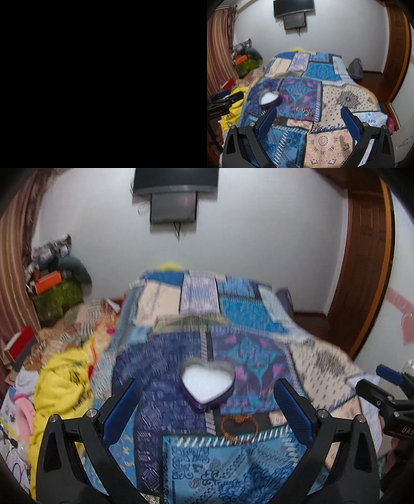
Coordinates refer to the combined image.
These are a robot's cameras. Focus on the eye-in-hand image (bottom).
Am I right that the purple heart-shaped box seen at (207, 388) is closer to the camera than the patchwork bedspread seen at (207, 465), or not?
No.
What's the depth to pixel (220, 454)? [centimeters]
It's roughly 17.4 cm from the lens.
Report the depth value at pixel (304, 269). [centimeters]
Estimated at 149.2 cm.
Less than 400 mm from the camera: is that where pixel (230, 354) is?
Yes.
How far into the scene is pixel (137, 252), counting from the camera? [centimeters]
The camera is 123.1 cm from pixel (137, 252).
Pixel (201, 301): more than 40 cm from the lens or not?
Yes.
